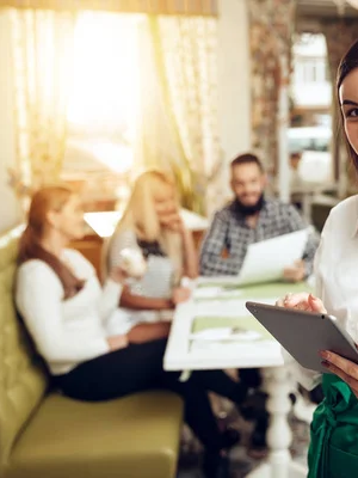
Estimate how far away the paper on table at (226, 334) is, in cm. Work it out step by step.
Edges: (191, 335), (261, 335)
Actual size ≈ 24.8 cm
Apparent size = 261 − 191 = 70 px
Focal length ≈ 680 px
Distance from the camera = focal length × actual size / apparent size = 680 × 24.8 / 70 = 240.9 cm
